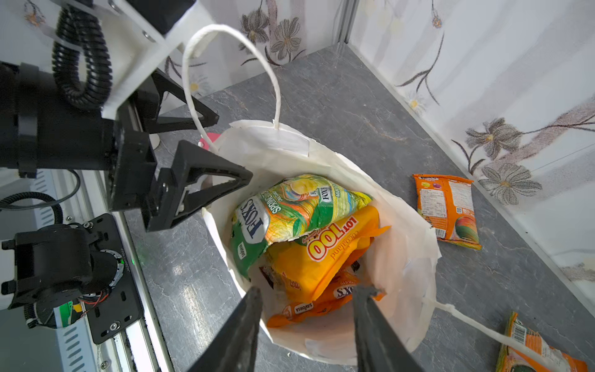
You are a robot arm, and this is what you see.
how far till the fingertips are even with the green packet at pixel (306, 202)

Looks like 13.4 cm.

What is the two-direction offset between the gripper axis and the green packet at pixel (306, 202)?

Move 0.4 cm to the right and 3.8 cm down.

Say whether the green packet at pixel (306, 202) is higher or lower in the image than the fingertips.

The green packet at pixel (306, 202) is higher in the image.

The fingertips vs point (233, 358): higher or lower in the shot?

The fingertips are higher in the shot.

